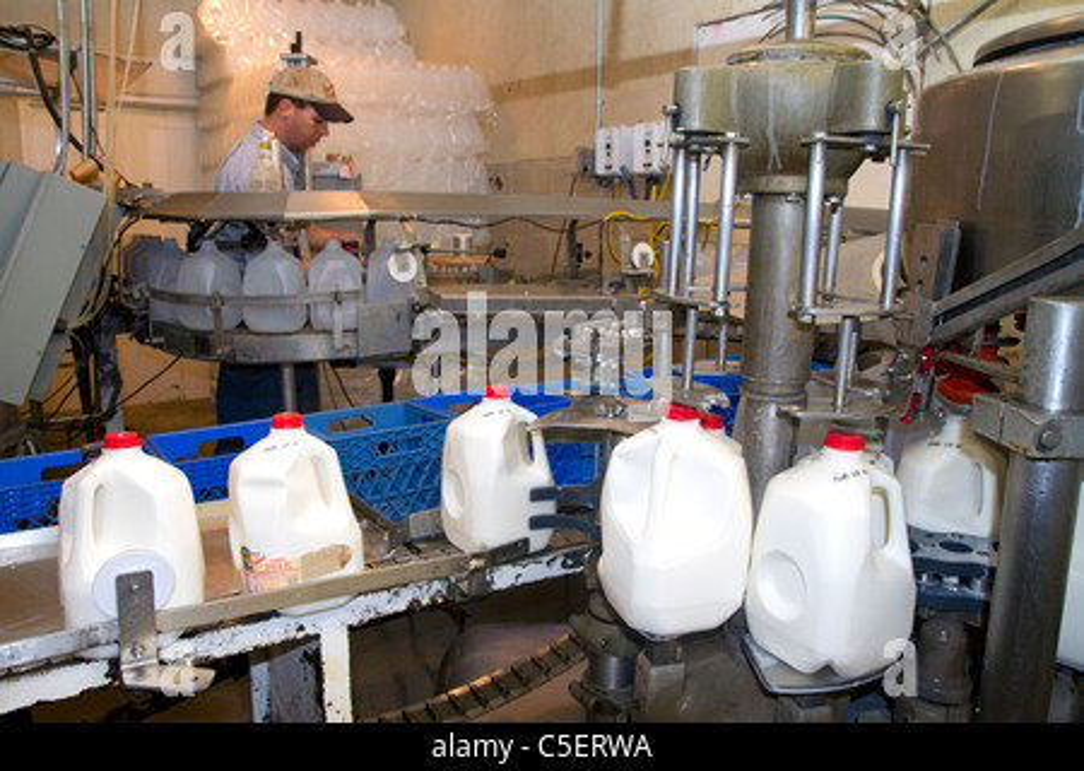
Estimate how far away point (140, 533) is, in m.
0.931
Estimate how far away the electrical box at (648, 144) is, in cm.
366.2
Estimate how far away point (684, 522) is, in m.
0.902
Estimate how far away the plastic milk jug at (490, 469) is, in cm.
116.5
